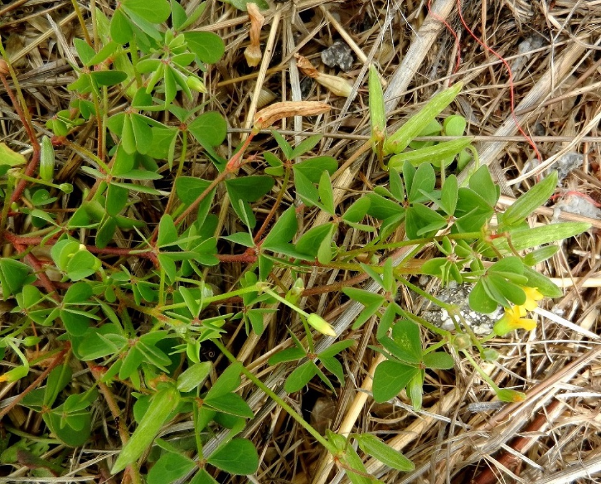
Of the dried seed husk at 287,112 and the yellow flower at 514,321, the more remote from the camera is the dried seed husk.
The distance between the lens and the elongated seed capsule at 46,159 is 0.16 m.
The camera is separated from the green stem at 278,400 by 0.16 m.
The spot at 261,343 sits 0.18 m from the camera.
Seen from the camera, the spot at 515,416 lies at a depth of 0.19 m.
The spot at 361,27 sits 0.20 m from the camera.
